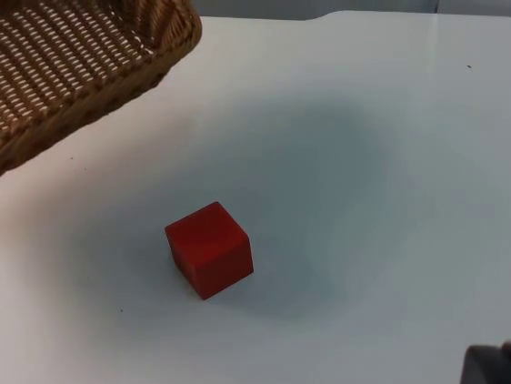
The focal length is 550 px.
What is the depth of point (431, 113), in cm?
59.8
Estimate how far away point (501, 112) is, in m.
0.598
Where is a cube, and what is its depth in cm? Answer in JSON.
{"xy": [210, 248], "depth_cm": 42.2}
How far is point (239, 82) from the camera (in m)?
0.636
